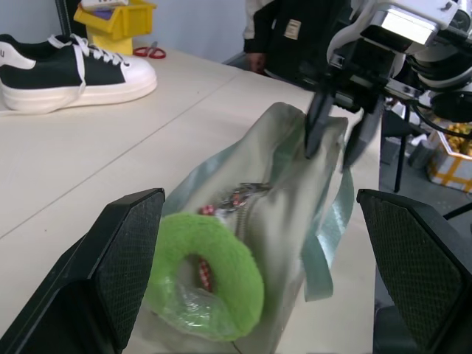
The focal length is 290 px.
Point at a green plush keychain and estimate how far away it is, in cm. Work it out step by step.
Position in the image: (225, 318)
Endpoints: (197, 335), (220, 221)
Span in pixels = √((220 − 197)² + (335 − 221)²) = 116 px
Actual span ≈ 6.3 cm
Depth = focal length × actual span / span in pixels = 290 × 6.3 / 116 = 15.8 cm
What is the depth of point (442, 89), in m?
0.330
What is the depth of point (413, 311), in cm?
7.1
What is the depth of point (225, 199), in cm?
20.4
